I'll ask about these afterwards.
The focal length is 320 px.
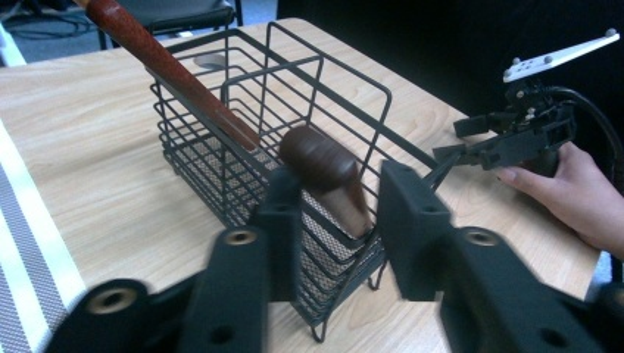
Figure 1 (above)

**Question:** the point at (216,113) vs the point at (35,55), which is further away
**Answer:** The point at (35,55).

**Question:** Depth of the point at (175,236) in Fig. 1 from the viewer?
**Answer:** 263mm.

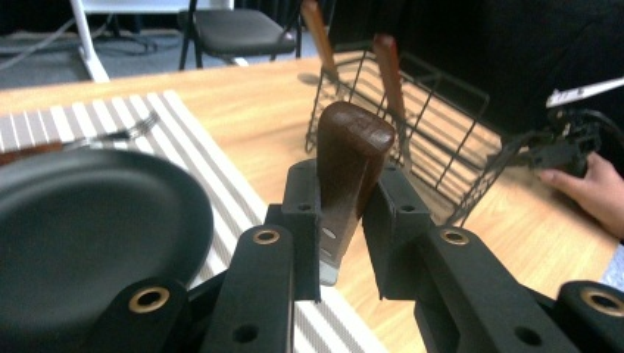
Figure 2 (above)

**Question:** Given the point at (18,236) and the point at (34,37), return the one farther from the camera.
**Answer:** The point at (34,37).

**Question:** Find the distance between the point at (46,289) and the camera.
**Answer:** 233mm.

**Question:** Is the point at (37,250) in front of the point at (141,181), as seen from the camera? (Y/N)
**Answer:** Y.

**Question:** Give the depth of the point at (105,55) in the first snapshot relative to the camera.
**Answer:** 431mm.

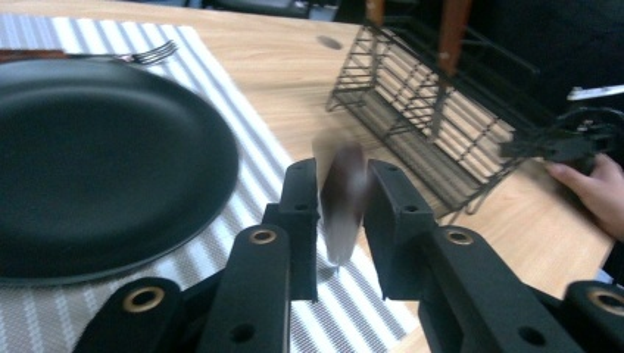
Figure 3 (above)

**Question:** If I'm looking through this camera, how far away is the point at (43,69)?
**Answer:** 254mm.

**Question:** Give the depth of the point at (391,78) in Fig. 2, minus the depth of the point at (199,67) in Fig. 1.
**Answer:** -193mm.

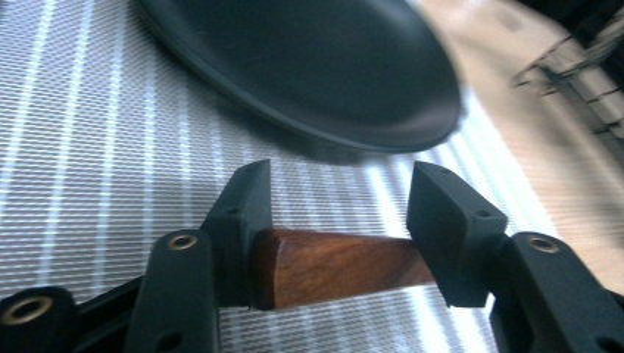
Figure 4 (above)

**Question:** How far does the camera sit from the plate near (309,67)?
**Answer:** 178mm.

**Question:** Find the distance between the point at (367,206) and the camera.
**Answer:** 155mm.

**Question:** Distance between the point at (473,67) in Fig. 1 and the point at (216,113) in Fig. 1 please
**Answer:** 1251mm.

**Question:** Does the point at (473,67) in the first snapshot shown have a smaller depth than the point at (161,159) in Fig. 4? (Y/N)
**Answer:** N.

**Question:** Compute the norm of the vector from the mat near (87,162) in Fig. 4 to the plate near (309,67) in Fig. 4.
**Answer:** 118mm.

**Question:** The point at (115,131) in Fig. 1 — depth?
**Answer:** 335mm.

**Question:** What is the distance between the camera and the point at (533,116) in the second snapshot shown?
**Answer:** 1214mm.

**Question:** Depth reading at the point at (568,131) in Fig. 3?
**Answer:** 454mm.

